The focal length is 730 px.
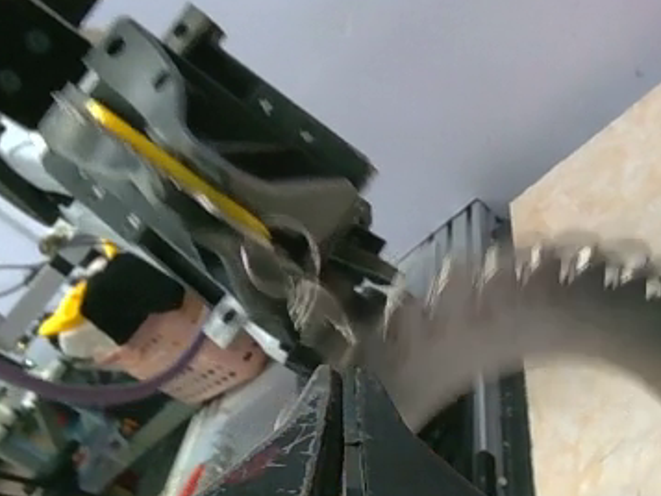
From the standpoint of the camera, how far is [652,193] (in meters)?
0.561

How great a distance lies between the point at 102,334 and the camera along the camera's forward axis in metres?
1.067

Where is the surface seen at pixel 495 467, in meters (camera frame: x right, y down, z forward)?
(0.119, 0.159, 0.513)

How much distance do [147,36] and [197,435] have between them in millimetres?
896

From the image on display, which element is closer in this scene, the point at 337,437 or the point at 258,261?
the point at 337,437

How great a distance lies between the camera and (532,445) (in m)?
0.493

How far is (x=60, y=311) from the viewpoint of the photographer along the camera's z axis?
3.508 ft

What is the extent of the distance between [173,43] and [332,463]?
0.656ft

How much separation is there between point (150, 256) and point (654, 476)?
0.304 meters

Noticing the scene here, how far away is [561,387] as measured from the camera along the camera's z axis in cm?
50.1

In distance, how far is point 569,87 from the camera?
0.732 m

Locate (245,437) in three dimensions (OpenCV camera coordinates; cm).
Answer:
(-10.6, 23.9, 90.8)

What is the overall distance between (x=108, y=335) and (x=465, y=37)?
1.982ft

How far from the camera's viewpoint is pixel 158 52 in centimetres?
23.3

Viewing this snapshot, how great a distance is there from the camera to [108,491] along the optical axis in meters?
3.758

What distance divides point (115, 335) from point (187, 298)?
117 mm

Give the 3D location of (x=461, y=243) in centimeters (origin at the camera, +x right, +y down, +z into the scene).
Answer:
(14.2, -0.5, 77.6)

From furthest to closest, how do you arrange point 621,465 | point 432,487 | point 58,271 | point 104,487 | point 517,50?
point 104,487 → point 58,271 → point 517,50 → point 621,465 → point 432,487

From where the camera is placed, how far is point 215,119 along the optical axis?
0.784 ft

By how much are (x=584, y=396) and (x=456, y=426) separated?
121 mm

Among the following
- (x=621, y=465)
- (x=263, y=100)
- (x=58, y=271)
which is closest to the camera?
(x=263, y=100)

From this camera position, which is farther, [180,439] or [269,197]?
[180,439]

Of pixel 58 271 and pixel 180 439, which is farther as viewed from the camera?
pixel 180 439
